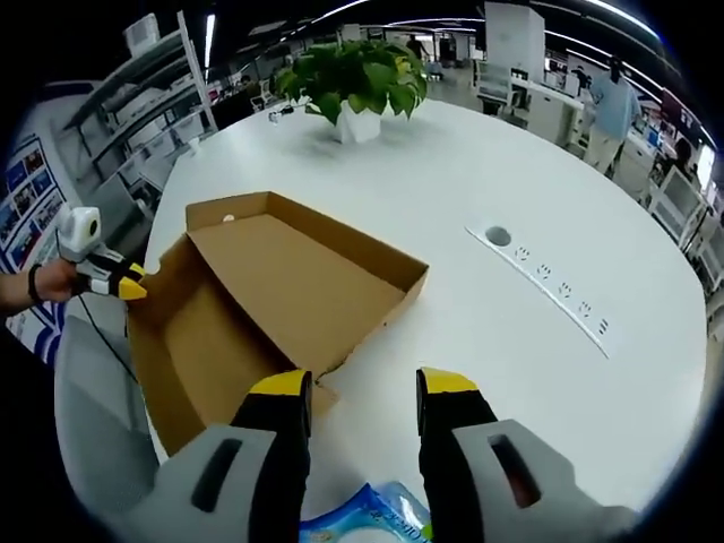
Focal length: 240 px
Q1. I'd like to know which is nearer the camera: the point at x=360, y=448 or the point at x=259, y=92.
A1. the point at x=360, y=448

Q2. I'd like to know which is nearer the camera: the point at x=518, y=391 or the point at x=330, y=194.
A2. the point at x=518, y=391

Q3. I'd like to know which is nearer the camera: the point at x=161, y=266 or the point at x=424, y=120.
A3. the point at x=161, y=266

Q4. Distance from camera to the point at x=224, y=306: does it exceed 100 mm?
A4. yes

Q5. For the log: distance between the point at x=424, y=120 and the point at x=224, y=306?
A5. 737 mm

